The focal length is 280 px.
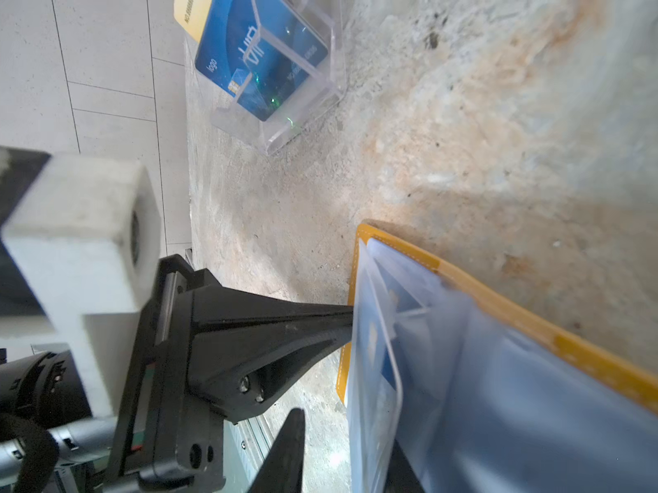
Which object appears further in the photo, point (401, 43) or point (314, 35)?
point (314, 35)

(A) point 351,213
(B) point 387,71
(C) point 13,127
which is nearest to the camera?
(B) point 387,71

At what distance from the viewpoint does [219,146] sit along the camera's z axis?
36.2 cm

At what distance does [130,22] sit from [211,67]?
18.25 inches

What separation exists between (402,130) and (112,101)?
601mm

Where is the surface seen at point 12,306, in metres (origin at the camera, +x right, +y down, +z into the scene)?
(-0.072, 0.013, 0.063)

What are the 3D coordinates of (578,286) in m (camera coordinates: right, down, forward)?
(0.070, 0.011, 0.077)

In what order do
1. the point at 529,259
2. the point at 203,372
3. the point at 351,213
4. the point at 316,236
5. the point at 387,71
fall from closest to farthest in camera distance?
the point at 529,259
the point at 203,372
the point at 387,71
the point at 351,213
the point at 316,236

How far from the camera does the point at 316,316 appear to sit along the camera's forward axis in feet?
0.434

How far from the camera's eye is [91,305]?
0.221ft

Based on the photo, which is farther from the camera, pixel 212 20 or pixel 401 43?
pixel 212 20

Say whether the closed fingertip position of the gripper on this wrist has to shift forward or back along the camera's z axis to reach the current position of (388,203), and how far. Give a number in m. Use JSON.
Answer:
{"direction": "forward", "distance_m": 0.042}

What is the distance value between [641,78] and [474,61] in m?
0.044

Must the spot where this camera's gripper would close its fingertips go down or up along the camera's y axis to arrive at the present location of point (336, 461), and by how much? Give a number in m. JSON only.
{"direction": "down", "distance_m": 0.084}

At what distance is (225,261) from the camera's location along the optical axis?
1.269ft

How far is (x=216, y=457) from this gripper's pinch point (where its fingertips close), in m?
0.070

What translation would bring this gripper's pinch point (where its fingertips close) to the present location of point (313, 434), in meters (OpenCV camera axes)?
(-0.011, 0.081, 0.118)

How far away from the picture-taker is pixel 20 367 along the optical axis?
0.412 feet

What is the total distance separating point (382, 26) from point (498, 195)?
90 millimetres

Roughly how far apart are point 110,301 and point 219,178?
0.334 m

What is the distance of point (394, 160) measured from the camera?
0.422 feet

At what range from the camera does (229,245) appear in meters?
0.361

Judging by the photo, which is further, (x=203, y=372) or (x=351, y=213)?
(x=351, y=213)

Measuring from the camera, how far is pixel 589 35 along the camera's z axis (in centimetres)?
7.4

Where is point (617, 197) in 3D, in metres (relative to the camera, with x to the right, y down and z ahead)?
(0.072, -0.011, 0.070)

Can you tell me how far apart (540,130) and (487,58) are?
3.0cm

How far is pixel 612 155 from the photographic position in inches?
2.79
